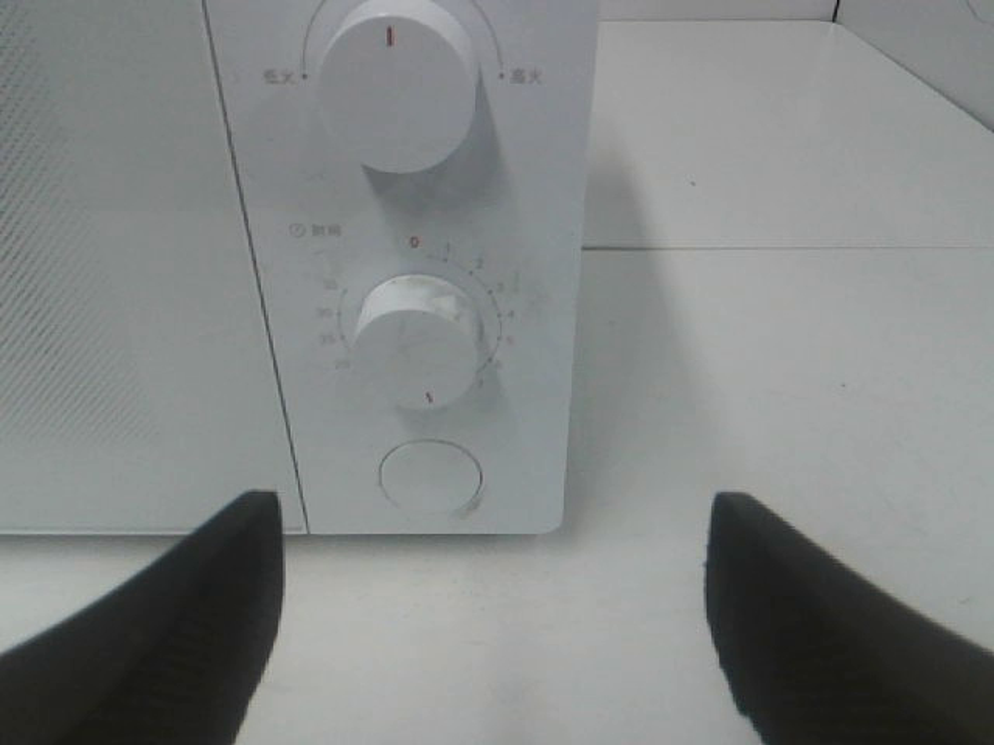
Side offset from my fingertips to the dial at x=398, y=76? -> 2.1 centimetres left.
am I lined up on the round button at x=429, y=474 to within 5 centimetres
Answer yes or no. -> No.
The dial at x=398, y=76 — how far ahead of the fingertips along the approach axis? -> 8.5 centimetres.
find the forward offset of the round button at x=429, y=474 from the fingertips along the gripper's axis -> 13.3 centimetres.
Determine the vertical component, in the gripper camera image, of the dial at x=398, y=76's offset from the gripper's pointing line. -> 6.6 centimetres up.
